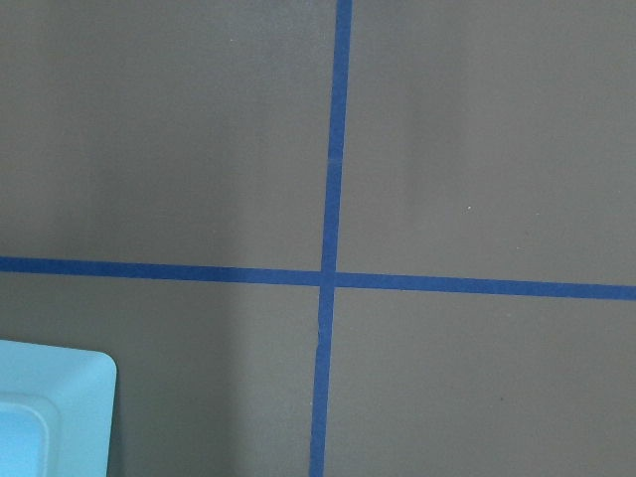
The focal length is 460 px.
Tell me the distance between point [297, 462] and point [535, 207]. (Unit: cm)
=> 24.1 cm
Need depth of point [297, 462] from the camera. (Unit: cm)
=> 31.8 cm
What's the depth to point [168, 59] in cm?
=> 29.7 cm
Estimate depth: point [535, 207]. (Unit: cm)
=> 31.4 cm
